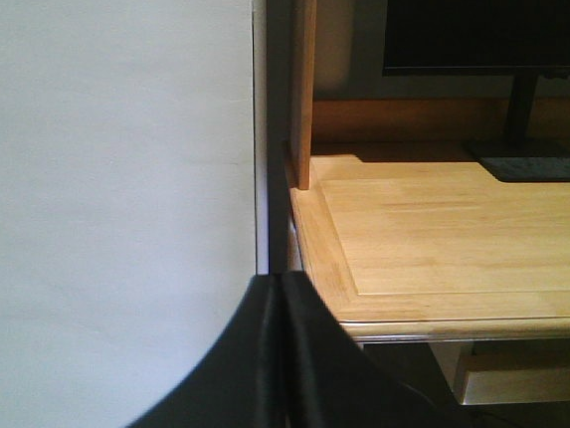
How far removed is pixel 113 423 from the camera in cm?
92.1

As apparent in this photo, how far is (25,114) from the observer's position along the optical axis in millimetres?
659

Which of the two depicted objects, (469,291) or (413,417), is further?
(469,291)

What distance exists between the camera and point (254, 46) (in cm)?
63.9

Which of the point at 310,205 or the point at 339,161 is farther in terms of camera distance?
the point at 339,161

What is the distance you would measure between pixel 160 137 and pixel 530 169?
22.65 inches

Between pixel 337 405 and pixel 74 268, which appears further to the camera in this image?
pixel 74 268

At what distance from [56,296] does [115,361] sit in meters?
0.16

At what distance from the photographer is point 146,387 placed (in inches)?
34.97

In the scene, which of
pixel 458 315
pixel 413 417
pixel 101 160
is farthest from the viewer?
pixel 101 160

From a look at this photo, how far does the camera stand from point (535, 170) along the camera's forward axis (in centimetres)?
79.2

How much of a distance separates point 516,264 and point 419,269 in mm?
109

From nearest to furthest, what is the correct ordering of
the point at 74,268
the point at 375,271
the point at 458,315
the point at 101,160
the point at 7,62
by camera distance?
the point at 458,315 → the point at 375,271 → the point at 7,62 → the point at 101,160 → the point at 74,268

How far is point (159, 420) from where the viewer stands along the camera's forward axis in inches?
2.55

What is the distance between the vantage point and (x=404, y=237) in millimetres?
608

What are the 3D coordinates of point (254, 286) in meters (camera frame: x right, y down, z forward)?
(-0.007, 0.016, 0.111)

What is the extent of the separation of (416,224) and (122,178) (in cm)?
41.5

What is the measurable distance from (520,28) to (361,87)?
0.991 ft

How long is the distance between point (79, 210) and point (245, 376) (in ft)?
2.36

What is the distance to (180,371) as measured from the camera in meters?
0.88

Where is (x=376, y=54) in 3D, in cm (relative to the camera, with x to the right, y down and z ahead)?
(17.4, -30.4, 92.5)

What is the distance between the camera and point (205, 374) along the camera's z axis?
0.253 feet

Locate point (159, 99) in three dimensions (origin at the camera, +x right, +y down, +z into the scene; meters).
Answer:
(-0.171, -0.157, 0.660)
